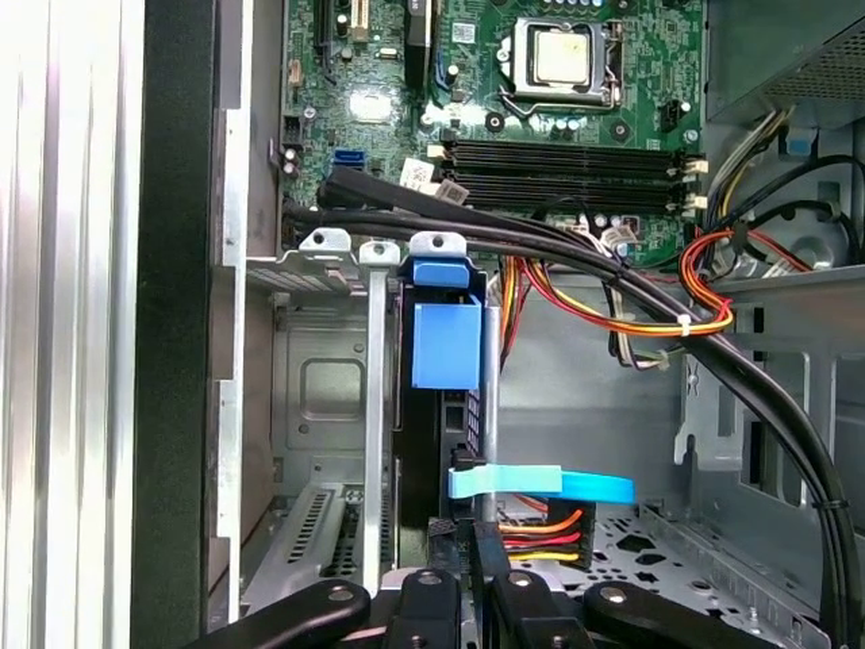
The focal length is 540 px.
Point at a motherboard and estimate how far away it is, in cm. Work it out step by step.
Location: (523, 102)
Opposite edges: (283, 125), (701, 133)
Size in the image = sqrt((701 - 283)^2 + (133 - 125)^2) = 418 px
Physical size ≈ 24.4 cm
Depth = focal length * physical size / size in the image = 540 * 24.4 / 418 = 31.5 cm
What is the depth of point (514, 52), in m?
0.306
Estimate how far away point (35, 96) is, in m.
0.305
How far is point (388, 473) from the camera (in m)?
0.169
